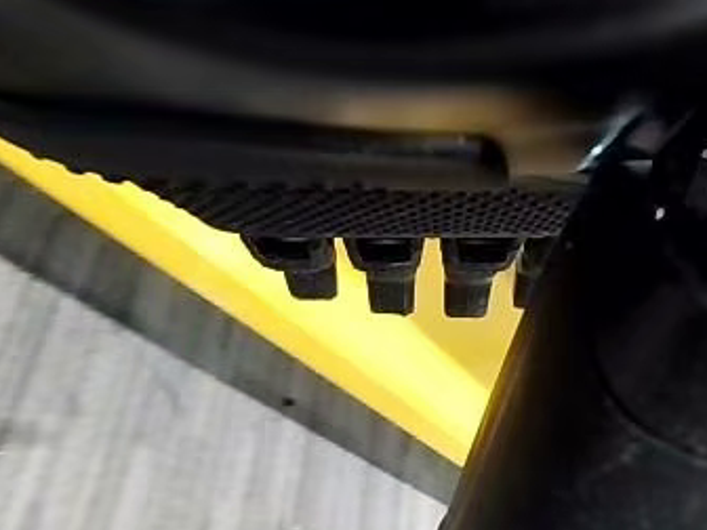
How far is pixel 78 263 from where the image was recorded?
624 mm

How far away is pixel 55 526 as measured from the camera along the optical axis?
52.8 cm

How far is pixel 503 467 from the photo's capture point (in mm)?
69

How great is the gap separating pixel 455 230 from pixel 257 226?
0.03 m

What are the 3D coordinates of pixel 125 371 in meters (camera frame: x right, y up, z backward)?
(-0.210, -0.101, -0.622)

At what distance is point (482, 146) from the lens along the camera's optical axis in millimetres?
62

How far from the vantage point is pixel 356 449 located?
85.1 cm

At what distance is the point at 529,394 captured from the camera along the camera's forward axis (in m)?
0.07

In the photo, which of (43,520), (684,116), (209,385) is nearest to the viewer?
(684,116)

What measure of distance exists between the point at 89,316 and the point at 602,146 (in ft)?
2.02

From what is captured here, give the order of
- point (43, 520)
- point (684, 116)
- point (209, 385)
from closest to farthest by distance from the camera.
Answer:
point (684, 116), point (43, 520), point (209, 385)

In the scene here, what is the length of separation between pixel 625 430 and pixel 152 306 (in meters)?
0.65

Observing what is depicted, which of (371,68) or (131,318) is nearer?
(371,68)

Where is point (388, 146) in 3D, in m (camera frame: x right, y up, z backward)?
(0.004, 0.012, -0.065)

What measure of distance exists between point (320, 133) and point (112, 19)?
0.75 inches

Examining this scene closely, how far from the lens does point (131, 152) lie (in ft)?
0.23

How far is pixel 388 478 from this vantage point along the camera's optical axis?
88.2 centimetres

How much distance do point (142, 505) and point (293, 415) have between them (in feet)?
0.74

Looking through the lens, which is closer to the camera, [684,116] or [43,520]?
[684,116]

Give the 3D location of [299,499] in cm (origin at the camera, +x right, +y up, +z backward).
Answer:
(-6.5, -27.8, -74.4)

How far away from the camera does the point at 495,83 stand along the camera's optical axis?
2.18 inches

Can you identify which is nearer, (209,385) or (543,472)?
(543,472)

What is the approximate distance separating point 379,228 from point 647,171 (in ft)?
0.13
